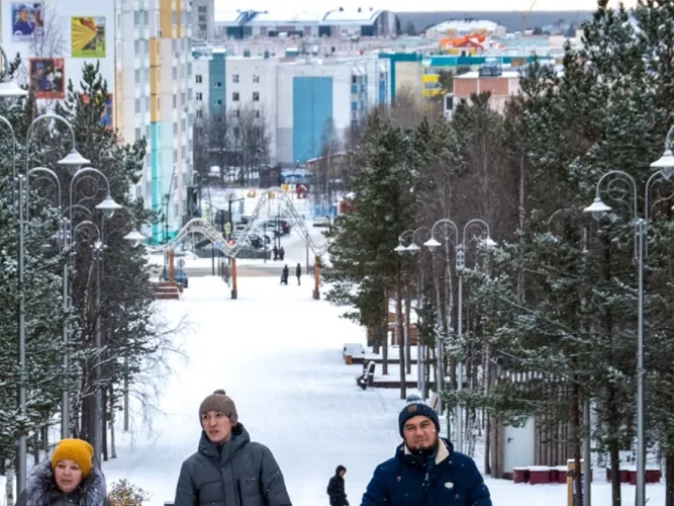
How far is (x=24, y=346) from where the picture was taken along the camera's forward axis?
37768 millimetres

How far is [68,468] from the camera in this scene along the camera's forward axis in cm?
978

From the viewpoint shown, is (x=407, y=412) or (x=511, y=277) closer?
(x=407, y=412)

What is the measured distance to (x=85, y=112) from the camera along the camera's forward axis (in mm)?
62006

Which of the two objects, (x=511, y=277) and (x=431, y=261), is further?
(x=431, y=261)

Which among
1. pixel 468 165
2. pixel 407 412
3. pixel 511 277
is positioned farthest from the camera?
pixel 468 165

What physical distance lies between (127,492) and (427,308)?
27.3 meters

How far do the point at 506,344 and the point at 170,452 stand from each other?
23332 millimetres

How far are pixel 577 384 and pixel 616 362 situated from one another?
10.6ft

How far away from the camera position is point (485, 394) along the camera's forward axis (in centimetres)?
5096

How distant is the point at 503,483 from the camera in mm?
64946

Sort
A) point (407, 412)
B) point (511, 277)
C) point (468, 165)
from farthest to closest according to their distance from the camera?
point (468, 165), point (511, 277), point (407, 412)

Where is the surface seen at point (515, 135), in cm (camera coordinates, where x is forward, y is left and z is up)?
(6475, -564, 370)

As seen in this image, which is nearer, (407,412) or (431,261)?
(407,412)

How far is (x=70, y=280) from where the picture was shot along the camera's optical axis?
177 feet

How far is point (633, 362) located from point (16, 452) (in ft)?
44.9

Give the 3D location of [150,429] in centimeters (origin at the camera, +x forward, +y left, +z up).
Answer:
(6949, 640, -603)

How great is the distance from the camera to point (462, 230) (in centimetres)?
6984

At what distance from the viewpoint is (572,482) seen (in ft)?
170

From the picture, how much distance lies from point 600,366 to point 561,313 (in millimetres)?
3855

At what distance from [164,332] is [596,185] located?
31.9 m

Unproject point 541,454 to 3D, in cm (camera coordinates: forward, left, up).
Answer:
(6707, -673, -664)

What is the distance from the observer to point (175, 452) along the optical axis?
69.4 metres
